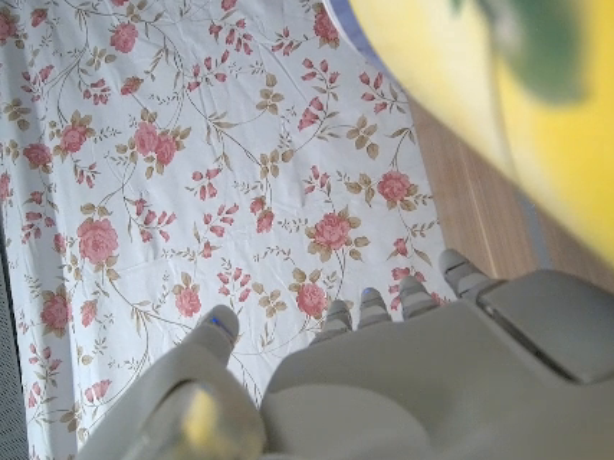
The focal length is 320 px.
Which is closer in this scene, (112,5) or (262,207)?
(262,207)

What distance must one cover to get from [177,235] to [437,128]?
45.4cm

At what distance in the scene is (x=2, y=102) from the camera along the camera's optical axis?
0.69 m

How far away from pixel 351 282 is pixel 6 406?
1.41 meters

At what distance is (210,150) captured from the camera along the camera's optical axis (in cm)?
58.8

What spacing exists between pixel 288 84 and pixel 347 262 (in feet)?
1.01

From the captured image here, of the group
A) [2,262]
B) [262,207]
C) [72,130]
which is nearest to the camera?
[262,207]

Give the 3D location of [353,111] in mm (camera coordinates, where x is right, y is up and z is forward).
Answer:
(77, 182, 546)

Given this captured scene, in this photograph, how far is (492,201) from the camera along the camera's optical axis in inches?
11.80

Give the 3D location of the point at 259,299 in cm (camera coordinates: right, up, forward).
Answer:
(-8.2, -11.1, 54.2)

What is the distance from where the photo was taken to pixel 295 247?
541 millimetres

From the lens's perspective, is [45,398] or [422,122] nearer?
[422,122]

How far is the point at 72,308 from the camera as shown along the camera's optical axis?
592mm

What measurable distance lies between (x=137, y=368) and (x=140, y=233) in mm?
227

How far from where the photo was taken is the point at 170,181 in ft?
1.95

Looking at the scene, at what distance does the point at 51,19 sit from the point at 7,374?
1.16m

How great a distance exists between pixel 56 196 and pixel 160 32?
36.6cm

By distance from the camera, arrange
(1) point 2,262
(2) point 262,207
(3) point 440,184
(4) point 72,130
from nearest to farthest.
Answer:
(3) point 440,184, (2) point 262,207, (4) point 72,130, (1) point 2,262

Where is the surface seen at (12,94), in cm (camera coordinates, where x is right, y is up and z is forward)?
(-64.1, 27.0, 68.5)

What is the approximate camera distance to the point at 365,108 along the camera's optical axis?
54.3 centimetres

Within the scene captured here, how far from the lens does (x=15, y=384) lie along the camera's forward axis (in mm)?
1149

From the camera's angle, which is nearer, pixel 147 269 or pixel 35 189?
pixel 147 269

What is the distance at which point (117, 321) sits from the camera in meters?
0.58
